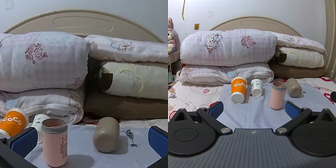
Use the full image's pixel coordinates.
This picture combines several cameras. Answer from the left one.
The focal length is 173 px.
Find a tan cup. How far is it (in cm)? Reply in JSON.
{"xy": [105, 134], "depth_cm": 45.1}
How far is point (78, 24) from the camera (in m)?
1.070
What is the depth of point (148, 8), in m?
1.109
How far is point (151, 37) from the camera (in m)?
1.080
